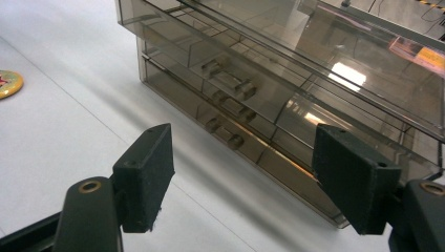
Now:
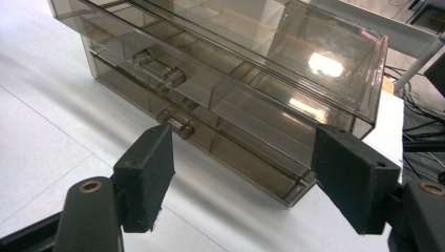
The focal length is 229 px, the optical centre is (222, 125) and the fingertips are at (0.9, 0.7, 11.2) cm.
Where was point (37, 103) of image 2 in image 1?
[89, 103]
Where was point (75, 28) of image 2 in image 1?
[136, 34]
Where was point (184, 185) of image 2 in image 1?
[231, 196]
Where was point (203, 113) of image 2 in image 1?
[258, 125]
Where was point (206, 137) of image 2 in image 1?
[255, 149]
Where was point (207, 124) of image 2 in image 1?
[258, 135]
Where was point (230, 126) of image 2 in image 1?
[285, 140]
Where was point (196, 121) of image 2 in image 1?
[247, 132]
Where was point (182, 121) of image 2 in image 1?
[231, 131]
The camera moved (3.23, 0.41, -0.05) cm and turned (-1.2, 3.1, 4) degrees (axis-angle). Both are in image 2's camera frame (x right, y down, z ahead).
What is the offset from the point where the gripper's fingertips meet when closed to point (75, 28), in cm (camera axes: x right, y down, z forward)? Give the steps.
Same point in image 1: (136, 34)
Lens distortion: small
With the camera's turn undone = (136, 34) rotated by (1.2, -3.1, -4) degrees = (114, 33)
Shift in x = 114 - 75 = 39 px
Pixels from centre = 114 - 222 = -108 px
Depth = (focal length * move right - pixels from centre * move ahead) / shift = (229 * 3.23 - (-108) * (-0.05)) / 39 = (739.67 - 5.4) / 39 = 734.27 / 39 = 18.8 cm
Right of the camera = (x - centre x) * depth / focal length = (75 - 222) * 18.8 / 229 = -12.1 cm
Down from the camera = (y - centre y) * depth / focal length = (28 - 125) * 18.8 / 229 = -8.0 cm
Offset = (right, down, depth) - fingertips = (-12.1, -8.0, 18.8) - (0.9, 0.7, 11.2) = (-13.0, -8.7, 7.6) cm
Is that point where the fingertips would close? no
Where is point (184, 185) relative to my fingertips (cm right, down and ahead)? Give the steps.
Same point in image 1: (231, 196)
Lens distortion: small
With the camera's turn undone = (231, 196) rotated by (1.2, -3.1, -4) degrees = (223, 190)
Shift in x = 223 - 184 = 39 px
Pixels from centre = 223 - 222 = 1 px
Depth = (focal length * move right - pixels from centre * move ahead) / shift = (229 * 3.23 - 1 * (-0.05)) / 39 = (739.67 - (-0.05)) / 39 = 739.72 / 39 = 19.0 cm
Right of the camera = (x - centre x) * depth / focal length = (184 - 222) * 19.0 / 229 = -3.2 cm
Down from the camera = (y - centre y) * depth / focal length = (185 - 125) * 19.0 / 229 = 5.0 cm
Offset = (right, down, depth) - fingertips = (-3.2, 5.0, 19.0) - (0.9, 0.7, 11.2) = (-4.1, 4.3, 7.8) cm
Is that point where the fingertips would close? no
